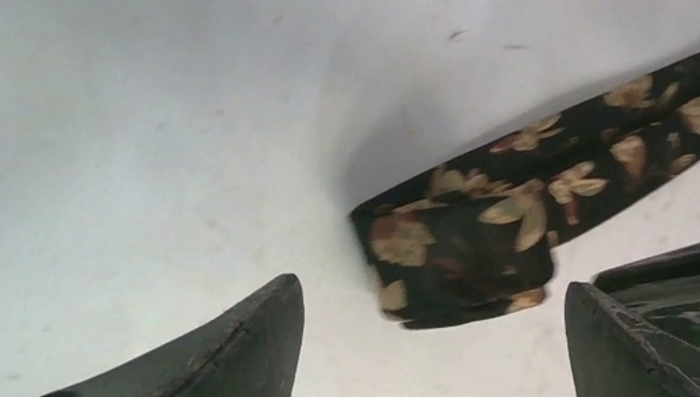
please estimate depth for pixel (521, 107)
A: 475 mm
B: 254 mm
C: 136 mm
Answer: B
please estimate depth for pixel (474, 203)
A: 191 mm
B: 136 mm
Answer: A
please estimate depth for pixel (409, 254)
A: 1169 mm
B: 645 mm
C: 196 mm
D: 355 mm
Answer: C
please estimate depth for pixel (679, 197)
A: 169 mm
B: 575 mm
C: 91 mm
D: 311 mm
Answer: D
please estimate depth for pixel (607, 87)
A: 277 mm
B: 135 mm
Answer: A
